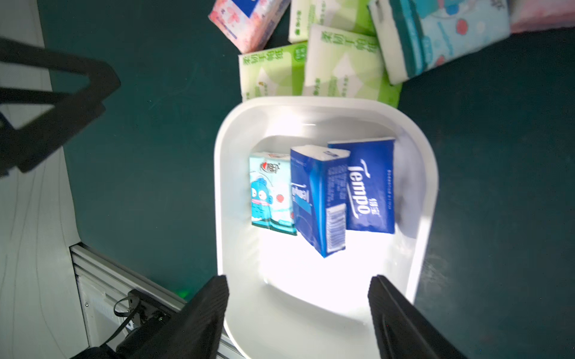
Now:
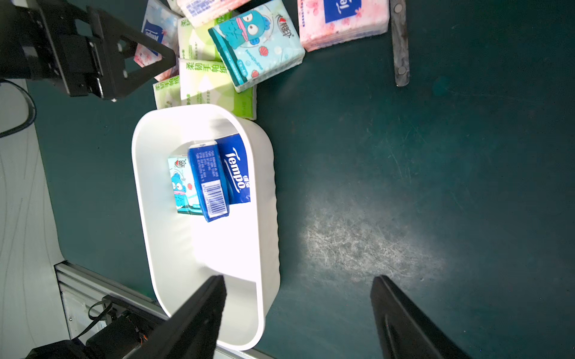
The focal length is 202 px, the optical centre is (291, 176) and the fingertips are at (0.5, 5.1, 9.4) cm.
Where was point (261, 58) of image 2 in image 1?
[456, 37]
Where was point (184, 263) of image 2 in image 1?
[250, 280]
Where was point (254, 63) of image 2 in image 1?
[445, 45]
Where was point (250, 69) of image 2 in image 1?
[437, 53]
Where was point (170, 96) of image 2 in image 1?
[266, 75]
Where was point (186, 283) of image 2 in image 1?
[253, 304]
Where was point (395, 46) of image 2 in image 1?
out of view
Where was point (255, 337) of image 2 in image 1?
out of view
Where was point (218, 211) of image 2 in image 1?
[337, 244]
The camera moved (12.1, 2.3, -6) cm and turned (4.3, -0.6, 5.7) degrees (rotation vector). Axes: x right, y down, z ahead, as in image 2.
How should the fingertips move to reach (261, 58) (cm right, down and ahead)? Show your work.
In image 1: (456, 37)
Lens distortion: small
Without the rotation = (456, 37) rotated by (-4.3, 0.6, -5.7) degrees = (438, 42)
Parallax in x = 438 - 261 = 177 px
Pixels from centre = 438 - 291 = 147 px
Depth = (focal length · move right - pixels from centre · move ahead) / parallax = (202 · 12.1 - 147 · (-6)) / 177 = (2444.2 - (-882)) / 177 = 3326.2 / 177 = 18.8 cm
Right of the camera ≈ -2.8 cm
Down from the camera ≈ -10.3 cm
From the fingertips = (right, down, depth) - fingertips = (-2.8, -10.3, 18.8) - (0.5, 5.1, 9.4) = (-3.3, -15.4, 9.4) cm
Between the fingers? no
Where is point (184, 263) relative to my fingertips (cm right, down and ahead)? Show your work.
In image 1: (250, 280)
Lens distortion: small
Without the rotation = (250, 280) rotated by (-4.3, 0.6, -5.7) degrees = (262, 303)
Parallax in x = 262 - 184 = 78 px
Pixels from centre = 262 - 291 = -29 px
Depth = (focal length · move right - pixels from centre · move ahead) / parallax = (202 · 12.1 - (-29) · (-6)) / 78 = (2444.2 - 174) / 78 = 2270.2 / 78 = 29.1 cm
Right of the camera ≈ -15.6 cm
Down from the camera ≈ 11.8 cm
From the fingertips = (right, down, depth) - fingertips = (-15.6, 11.8, 29.1) - (0.5, 5.1, 9.4) = (-16.1, 6.7, 19.7) cm
Between the fingers? no
